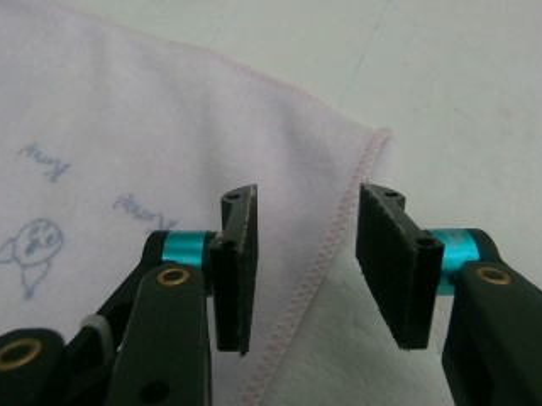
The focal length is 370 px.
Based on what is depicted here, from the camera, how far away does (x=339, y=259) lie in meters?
0.120

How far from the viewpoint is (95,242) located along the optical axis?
0.130 metres

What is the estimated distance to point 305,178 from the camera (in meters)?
0.136

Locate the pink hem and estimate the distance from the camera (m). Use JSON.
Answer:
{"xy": [317, 271], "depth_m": 0.118}

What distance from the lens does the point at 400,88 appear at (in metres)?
0.154

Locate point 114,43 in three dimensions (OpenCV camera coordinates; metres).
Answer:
(-0.080, -0.081, 0.186)

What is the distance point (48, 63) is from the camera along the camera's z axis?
7.18 inches

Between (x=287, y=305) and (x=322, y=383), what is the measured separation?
0.078 feet

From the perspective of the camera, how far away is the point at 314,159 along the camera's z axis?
140 millimetres

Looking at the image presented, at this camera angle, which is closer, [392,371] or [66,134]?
[392,371]

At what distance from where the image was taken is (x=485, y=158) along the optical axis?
0.440 ft

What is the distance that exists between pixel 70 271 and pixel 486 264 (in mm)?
124

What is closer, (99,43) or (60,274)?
(60,274)

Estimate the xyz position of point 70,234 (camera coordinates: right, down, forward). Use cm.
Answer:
(-7.3, 1.1, 13.3)

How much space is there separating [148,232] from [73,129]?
0.217 feet

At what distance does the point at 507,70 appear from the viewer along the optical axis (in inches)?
6.08

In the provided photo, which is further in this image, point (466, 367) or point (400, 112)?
point (400, 112)

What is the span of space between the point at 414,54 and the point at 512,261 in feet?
0.323
